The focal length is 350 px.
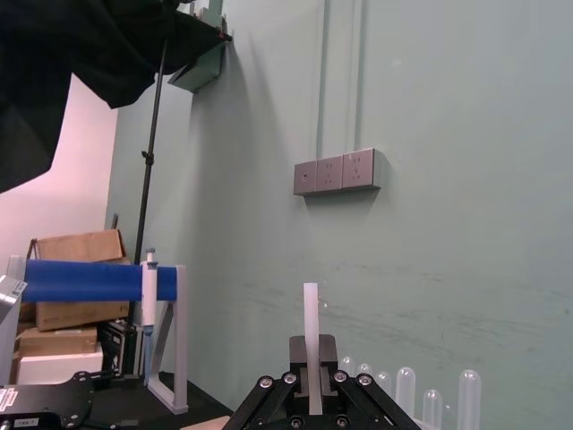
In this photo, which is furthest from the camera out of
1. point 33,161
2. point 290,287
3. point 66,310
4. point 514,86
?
point 66,310

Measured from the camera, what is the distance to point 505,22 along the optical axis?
2.136 feet

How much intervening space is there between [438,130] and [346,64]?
1.124ft

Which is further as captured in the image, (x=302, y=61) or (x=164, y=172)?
(x=164, y=172)

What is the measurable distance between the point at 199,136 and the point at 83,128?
134.4 centimetres

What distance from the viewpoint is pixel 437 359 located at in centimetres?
67.3

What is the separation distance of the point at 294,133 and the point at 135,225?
4.477 feet

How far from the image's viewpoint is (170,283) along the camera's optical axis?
0.711m

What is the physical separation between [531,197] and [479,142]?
139 millimetres

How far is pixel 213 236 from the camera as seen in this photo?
1339 millimetres

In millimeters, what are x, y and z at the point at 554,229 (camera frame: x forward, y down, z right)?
(560, 15, 424)

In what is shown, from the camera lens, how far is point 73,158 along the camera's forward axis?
2337 mm

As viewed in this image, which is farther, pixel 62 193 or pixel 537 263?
pixel 62 193

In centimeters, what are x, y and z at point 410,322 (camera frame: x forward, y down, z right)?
(72.3, 21.0, 24.8)

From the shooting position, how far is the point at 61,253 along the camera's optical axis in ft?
5.366

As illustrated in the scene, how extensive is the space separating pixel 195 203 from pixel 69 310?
2.795 ft

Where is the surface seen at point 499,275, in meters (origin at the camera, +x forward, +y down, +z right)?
(0.612, 0.096, 0.365)

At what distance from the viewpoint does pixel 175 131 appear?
1703 mm

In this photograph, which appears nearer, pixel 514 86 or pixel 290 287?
pixel 514 86

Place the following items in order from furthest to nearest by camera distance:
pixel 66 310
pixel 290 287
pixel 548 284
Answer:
pixel 66 310, pixel 290 287, pixel 548 284

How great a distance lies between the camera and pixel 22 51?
42.52 inches

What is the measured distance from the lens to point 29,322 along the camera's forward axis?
69.21 inches

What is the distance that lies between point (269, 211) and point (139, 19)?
30.13 inches
